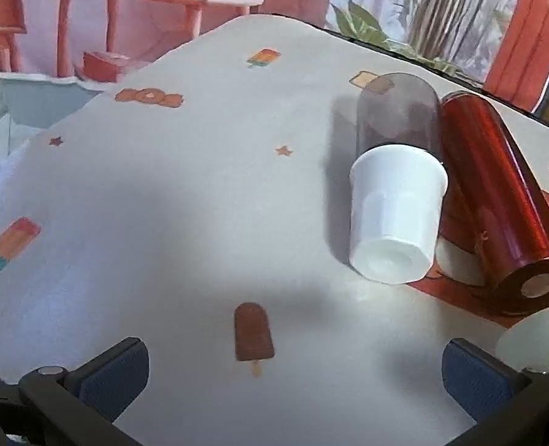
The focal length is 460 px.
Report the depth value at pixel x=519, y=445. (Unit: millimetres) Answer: It's roughly 65 millimetres from the lens.
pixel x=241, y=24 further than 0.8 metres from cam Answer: No
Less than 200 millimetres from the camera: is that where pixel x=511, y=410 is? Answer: Yes
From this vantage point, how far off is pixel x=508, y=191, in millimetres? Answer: 266 millimetres or so.
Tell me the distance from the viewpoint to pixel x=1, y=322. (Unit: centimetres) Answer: About 21.4 centimetres from the camera.
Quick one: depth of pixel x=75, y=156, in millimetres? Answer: Its depth is about 309 millimetres.
